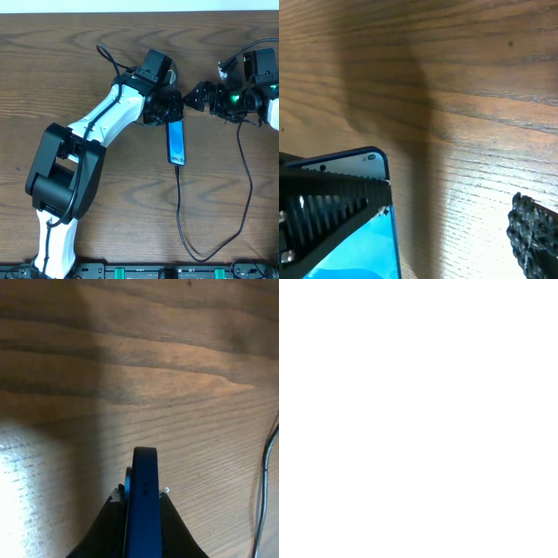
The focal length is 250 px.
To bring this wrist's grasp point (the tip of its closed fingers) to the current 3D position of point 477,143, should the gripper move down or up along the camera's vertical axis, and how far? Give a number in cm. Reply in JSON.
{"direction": "up", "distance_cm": 3.2}

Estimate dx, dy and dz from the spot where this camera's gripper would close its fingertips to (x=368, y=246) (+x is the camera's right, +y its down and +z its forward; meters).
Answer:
(-0.014, 0.030, 0.056)

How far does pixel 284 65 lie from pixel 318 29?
3.03 inches

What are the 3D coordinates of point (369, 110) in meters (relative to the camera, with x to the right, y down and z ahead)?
(-0.042, -0.025, 0.215)

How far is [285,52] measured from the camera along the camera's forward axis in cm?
27.2

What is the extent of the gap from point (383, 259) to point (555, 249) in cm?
10.9

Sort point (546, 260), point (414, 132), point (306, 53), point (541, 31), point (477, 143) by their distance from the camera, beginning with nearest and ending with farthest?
1. point (546, 260)
2. point (541, 31)
3. point (477, 143)
4. point (414, 132)
5. point (306, 53)

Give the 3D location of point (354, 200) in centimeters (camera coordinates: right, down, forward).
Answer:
(-3.5, 3.4, 13.5)

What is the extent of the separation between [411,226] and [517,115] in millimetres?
120

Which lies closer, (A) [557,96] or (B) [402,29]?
(A) [557,96]

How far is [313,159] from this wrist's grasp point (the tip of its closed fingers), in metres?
0.062

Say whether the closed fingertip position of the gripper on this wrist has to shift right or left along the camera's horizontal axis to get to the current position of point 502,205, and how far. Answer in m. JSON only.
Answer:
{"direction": "right", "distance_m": 0.067}

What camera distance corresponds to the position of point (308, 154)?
0.279 metres

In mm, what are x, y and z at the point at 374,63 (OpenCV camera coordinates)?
(-36, -63, 204)

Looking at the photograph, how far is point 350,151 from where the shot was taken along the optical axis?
0.140 meters

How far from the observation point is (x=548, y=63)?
14.2cm

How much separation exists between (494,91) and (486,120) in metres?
0.018

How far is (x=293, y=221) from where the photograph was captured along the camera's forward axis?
11.6 centimetres

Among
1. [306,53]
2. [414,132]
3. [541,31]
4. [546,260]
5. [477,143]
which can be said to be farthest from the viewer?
[306,53]

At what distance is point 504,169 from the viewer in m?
0.163

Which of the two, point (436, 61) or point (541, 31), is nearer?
point (541, 31)

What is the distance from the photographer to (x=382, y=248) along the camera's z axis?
153mm

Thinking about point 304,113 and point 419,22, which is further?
point 304,113

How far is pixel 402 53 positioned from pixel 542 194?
0.129 meters

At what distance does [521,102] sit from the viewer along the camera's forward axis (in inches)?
5.97

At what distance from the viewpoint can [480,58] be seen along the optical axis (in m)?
0.159
